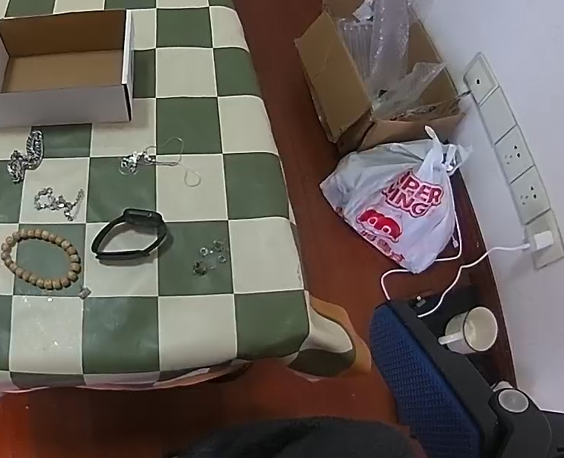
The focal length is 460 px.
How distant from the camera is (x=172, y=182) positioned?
480 mm

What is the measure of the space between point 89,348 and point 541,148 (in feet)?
2.605

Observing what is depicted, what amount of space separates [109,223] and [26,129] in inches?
6.55

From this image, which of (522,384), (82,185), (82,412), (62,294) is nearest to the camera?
(62,294)

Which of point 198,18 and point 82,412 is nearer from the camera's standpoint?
point 198,18

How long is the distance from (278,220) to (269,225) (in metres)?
0.012

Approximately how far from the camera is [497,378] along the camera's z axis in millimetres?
900

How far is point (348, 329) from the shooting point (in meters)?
0.529

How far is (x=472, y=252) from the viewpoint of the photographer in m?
0.978

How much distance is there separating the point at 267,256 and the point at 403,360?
37.8cm

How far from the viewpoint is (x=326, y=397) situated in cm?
86.7

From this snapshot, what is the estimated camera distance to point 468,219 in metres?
0.988

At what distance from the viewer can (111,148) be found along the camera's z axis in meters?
0.478

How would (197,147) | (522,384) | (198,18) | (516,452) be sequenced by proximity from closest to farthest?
(516,452) → (197,147) → (198,18) → (522,384)

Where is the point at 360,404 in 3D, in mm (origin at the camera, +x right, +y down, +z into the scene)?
(170, 354, 876)

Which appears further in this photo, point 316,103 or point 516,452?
point 316,103

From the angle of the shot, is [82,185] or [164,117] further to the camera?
[164,117]

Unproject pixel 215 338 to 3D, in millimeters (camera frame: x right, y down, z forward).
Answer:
(-61, 107, 434)

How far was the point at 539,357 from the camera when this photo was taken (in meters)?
0.800

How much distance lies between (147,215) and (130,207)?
0.041 meters

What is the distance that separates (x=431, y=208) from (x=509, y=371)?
42.1 centimetres

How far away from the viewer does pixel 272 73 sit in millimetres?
1108

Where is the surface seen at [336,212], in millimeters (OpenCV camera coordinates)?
(119, -34, 998)
